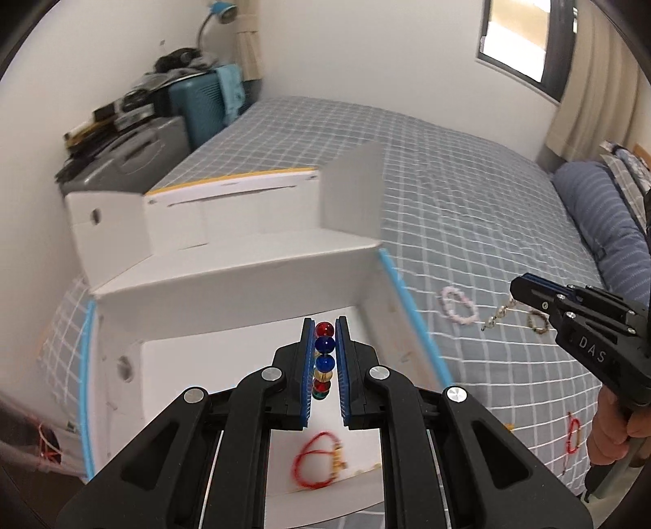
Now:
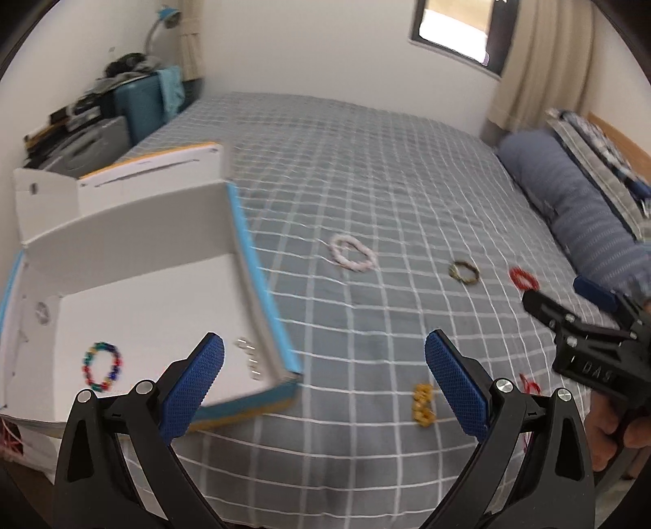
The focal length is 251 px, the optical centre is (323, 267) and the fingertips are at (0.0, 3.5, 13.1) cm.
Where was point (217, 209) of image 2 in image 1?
[360, 268]
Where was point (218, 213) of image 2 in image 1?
[359, 271]
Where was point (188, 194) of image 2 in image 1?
[335, 257]
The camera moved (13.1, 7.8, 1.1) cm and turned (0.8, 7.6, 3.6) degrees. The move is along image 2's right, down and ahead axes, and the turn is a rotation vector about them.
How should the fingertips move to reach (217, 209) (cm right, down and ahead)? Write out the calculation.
Match in image 1: (360, 268)
Lens distortion: too large to triangulate
Depth by eye: about 28.0 cm
Right of the camera: about -12.9 cm
Down from the camera: about -7.0 cm
Offset = (right, down, depth) - fingertips = (-12.9, -7.0, 28.0) - (0.0, 3.5, 13.1) = (-12.9, -10.5, 14.9) cm
Is that point where the fingertips would close? no
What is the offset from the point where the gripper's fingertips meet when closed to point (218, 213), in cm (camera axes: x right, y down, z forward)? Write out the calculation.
Match in image 1: (359, 271)
Lens distortion: too large to triangulate
Depth by eye: about 28.5 cm
Right of the camera: about -13.0 cm
Down from the camera: about -6.7 cm
Offset = (right, down, depth) - fingertips = (-13.0, -6.7, 28.5) - (0.0, 3.5, 13.1) = (-13.0, -10.2, 15.4) cm
Is that point where the fingertips would close? no
